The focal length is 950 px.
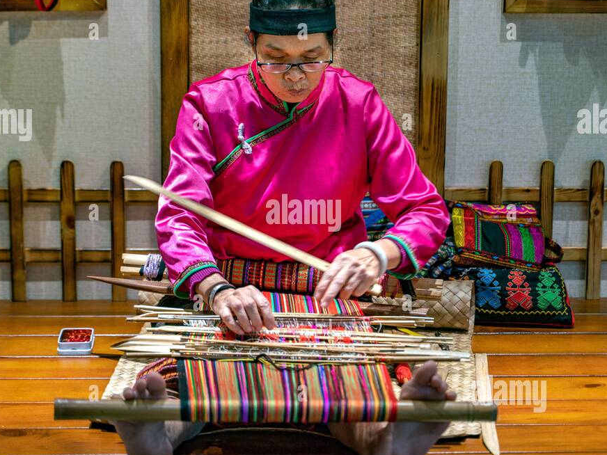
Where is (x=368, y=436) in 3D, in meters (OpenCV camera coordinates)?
(0.19, 0.59, 2.70)

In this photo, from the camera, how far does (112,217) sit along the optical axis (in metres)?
4.68

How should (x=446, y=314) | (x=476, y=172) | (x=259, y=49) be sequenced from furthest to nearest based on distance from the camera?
(x=476, y=172)
(x=446, y=314)
(x=259, y=49)

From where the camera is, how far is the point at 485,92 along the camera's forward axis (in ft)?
15.3

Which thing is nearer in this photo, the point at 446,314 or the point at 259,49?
the point at 259,49

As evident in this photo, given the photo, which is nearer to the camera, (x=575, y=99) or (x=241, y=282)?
(x=241, y=282)

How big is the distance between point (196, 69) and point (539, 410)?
231cm

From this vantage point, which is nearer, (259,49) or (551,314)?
(259,49)

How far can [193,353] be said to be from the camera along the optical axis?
101 inches

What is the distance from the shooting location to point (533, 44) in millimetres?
4635

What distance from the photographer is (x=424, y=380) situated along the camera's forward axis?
236 cm

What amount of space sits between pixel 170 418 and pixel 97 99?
8.61 feet

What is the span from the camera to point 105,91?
4611 millimetres

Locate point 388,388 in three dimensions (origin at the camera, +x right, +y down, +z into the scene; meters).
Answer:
(0.22, 0.41, 2.41)

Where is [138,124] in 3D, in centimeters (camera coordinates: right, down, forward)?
(-80, -50, 463)

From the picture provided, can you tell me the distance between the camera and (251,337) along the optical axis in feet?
8.88

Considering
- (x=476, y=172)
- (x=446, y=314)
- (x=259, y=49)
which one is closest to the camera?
(x=259, y=49)

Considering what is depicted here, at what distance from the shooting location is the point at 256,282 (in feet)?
10.8

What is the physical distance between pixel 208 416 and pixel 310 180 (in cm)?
118

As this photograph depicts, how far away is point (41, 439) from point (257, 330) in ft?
2.78

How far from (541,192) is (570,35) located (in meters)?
0.77

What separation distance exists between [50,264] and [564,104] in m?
2.65

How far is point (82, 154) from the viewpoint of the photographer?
465cm
